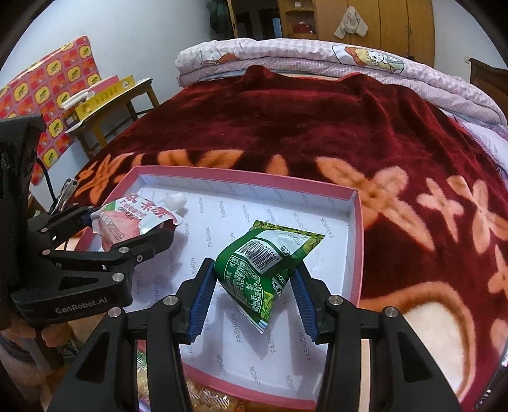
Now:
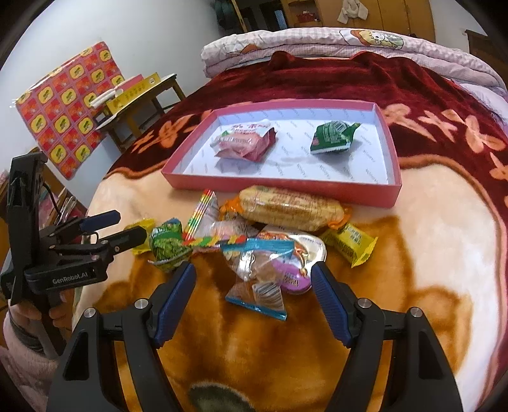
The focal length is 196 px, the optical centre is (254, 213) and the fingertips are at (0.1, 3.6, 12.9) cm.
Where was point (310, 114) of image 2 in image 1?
[251, 193]
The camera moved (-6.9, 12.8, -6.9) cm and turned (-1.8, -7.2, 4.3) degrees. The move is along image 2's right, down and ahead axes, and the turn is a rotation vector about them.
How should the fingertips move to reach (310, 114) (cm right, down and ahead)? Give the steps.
Same point in image 1: (251, 193)
Lens distortion: too large to triangulate
Depth ~ 27.1 cm
Right of the camera ~ 8.8 cm
Down from the camera ~ -15.5 cm
From the fingertips = (right, down, depth) - fingertips = (8.8, -15.5, 27.1) - (0.1, 3.6, 12.9) = (8.7, -19.1, 14.2) cm
Would closing now pinch that exact spot? no
